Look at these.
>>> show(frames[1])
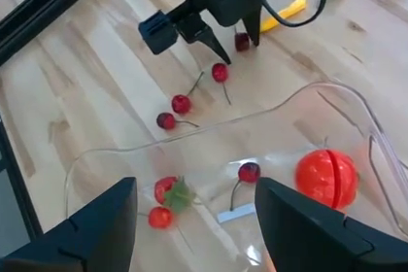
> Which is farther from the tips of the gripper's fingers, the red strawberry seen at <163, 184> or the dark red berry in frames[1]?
dark red berry
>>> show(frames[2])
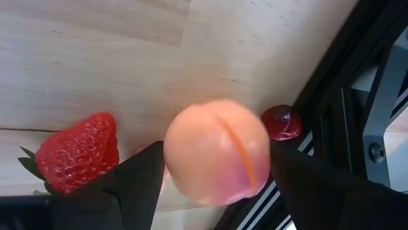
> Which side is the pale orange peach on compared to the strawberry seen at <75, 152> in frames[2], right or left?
right
